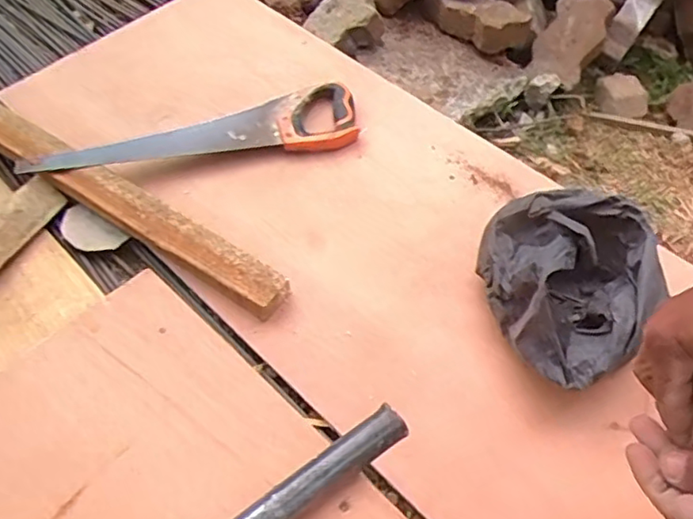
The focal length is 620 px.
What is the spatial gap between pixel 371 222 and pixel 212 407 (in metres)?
0.477

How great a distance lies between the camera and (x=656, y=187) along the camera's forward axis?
107.0cm

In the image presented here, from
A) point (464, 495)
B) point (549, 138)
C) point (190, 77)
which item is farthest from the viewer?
point (549, 138)

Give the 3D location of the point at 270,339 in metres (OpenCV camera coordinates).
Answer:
(-0.097, 0.104, 0.809)

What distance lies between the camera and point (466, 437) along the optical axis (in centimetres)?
74.3

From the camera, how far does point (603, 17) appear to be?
1.199 m

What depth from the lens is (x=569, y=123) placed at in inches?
46.41

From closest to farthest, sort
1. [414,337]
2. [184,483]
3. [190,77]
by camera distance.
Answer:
[184,483], [414,337], [190,77]

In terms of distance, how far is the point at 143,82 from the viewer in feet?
3.367

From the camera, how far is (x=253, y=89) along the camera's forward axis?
1.071 metres

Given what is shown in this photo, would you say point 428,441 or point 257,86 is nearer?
point 428,441

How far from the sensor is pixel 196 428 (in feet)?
1.517

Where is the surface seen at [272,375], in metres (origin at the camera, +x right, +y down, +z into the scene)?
(-0.093, 0.148, 0.799)

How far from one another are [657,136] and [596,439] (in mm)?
695

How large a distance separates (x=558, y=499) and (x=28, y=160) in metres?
0.841

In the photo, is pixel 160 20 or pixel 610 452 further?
pixel 160 20

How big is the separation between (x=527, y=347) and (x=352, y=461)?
35.4cm

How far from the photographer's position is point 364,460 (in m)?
0.420

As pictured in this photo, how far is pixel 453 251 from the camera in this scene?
86.8 cm

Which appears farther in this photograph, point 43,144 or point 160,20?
point 160,20

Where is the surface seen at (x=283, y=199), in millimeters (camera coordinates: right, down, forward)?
(-90, -87, 911)

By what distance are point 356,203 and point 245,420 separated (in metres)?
0.503

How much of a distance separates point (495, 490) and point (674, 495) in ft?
1.247
